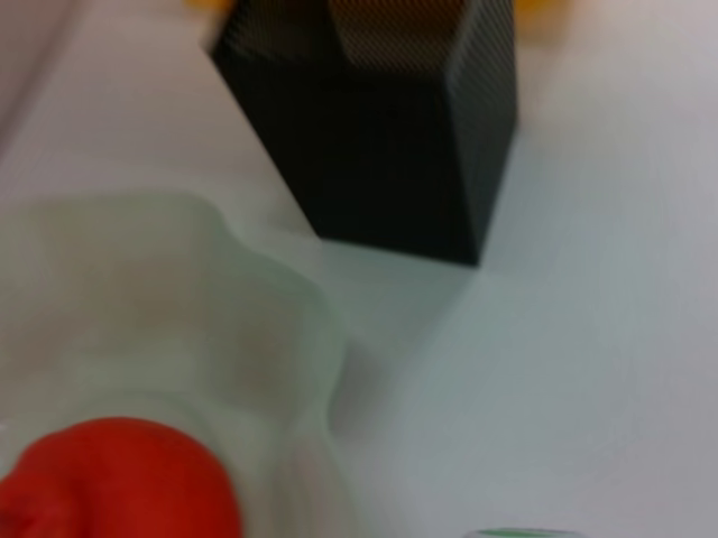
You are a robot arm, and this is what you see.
Prompt: How far is the spot at (128, 285) beyond the spot at (456, 173) as seen from the camera, in centimeters?
Response: 5.8 centimetres

Prompt: When you look at this photo, can you tell me which of the two, the spot at (537, 330) or the spot at (298, 133), is positioned farther away from the camera that took it?
Response: the spot at (537, 330)

